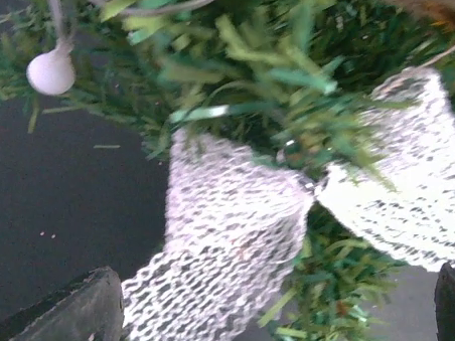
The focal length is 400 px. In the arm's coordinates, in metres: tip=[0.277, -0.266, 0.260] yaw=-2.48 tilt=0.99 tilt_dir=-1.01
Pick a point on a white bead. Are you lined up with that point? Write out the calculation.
White bead: pixel (50, 69)
Spot straight below the gripper: (274, 300)
Gap right in the picture ≈ -0.084 m
Gap up in the picture ≈ 0.079 m
Picture right, in the arm's axes = (cos(yaw), sin(yaw)) = (cos(-2.48), sin(-2.48)) = (-0.789, -0.614)
Picture up, in the arm's axes = (-sin(yaw), cos(yaw)) = (0.614, -0.789)
Move = gap right * picture right + gap up * picture up = -0.084 * (-0.789, -0.614) + 0.079 * (0.614, -0.789) = (0.115, -0.011) m
Target = tip + move = (0.277, -0.266) + (0.115, -0.011) = (0.392, -0.277) m
Length of the move = sqrt(0.115^2 + (-0.011)^2) = 0.116 m
Lined up (within 0.02 m)? 0.116 >= 0.02, so no
